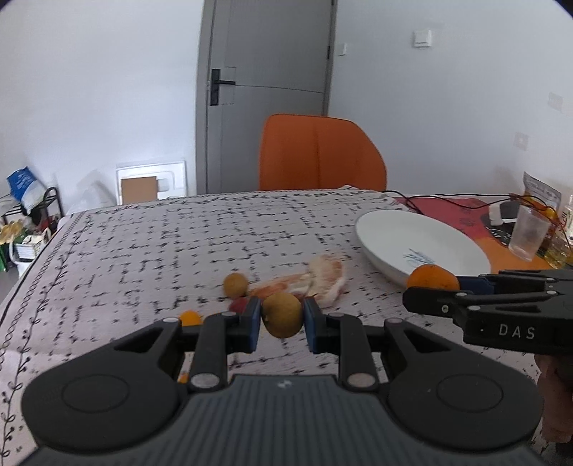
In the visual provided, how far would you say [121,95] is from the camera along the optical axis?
1.205 meters

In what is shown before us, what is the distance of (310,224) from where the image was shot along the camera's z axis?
0.416 m

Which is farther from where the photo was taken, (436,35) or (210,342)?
(436,35)

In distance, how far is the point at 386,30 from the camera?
99.1cm

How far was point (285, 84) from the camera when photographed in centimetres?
151.4

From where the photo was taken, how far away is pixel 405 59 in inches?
37.15

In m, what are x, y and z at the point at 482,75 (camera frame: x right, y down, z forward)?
(0.716, -0.592, 0.615)

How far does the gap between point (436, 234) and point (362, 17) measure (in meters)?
1.510

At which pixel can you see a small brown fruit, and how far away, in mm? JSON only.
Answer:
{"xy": [282, 314], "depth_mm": 126}

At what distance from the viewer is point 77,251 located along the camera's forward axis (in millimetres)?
300

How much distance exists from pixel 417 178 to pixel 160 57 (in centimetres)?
155.7

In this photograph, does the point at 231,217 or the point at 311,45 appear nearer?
the point at 231,217

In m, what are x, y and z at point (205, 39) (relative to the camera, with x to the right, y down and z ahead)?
(-0.469, -1.191, 1.203)

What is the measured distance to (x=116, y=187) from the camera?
4.670 feet

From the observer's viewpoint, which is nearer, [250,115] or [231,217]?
[231,217]

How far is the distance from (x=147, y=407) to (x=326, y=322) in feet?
0.257

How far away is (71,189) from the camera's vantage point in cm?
132.4

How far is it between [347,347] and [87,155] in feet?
6.029
